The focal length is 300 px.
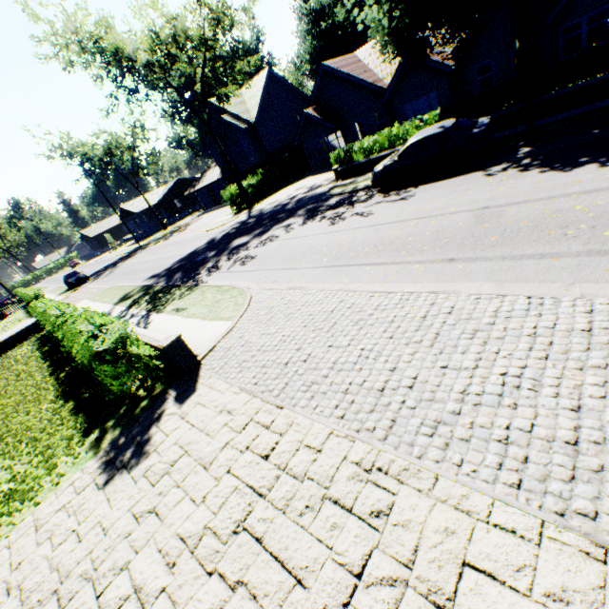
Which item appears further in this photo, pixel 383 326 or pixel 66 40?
pixel 66 40

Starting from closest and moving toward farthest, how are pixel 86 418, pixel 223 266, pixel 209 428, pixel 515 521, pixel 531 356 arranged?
pixel 515 521
pixel 531 356
pixel 209 428
pixel 86 418
pixel 223 266

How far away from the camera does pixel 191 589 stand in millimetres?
3342

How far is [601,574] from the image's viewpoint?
7.40 feet

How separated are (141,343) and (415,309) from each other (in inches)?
233

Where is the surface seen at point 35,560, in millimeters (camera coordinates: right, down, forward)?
(-4035, 3849, 4570)

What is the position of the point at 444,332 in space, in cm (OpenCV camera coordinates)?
(223, 45, 484)

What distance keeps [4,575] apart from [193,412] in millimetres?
3362

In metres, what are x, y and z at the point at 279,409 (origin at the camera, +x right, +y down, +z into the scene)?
(-0.42, 1.75, 5.07)

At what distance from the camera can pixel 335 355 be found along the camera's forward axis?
555 centimetres

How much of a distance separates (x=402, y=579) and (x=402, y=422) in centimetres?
157

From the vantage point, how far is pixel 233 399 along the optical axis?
5816 mm

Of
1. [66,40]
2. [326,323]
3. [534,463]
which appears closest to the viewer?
[534,463]

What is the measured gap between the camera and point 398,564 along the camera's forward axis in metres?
2.79

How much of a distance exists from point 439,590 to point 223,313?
8.03 meters

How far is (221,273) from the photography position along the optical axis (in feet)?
45.3

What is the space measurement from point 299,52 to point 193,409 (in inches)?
2754

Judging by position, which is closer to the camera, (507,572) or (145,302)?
(507,572)

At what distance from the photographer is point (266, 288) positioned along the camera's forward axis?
980 centimetres

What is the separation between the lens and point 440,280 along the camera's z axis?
6184mm

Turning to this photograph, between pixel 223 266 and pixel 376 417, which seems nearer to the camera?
pixel 376 417

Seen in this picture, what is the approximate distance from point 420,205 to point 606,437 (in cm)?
885

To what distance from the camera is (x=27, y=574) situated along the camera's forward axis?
14.5ft
